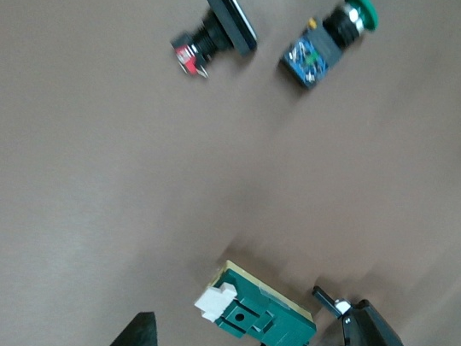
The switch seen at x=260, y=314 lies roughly 15.6 cm from the fingertips.
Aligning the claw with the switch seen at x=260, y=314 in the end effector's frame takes 0.1 cm to the left and 6.8 cm down.
